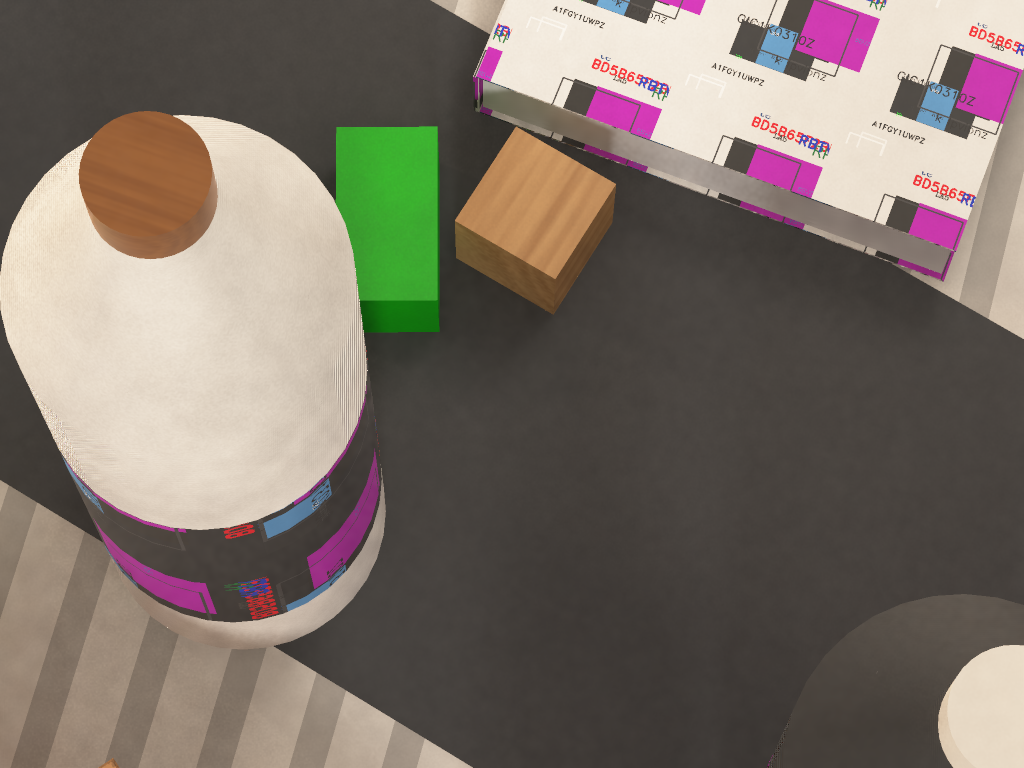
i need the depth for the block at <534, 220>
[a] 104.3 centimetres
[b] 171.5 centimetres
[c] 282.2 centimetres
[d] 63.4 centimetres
a
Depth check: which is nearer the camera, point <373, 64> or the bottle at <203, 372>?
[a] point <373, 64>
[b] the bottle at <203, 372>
b
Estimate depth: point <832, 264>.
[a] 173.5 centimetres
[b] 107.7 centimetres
b
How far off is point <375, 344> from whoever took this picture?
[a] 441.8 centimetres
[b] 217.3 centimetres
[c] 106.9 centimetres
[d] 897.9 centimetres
c
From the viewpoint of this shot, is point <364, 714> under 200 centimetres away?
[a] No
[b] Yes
b
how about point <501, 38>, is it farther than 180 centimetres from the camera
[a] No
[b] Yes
a
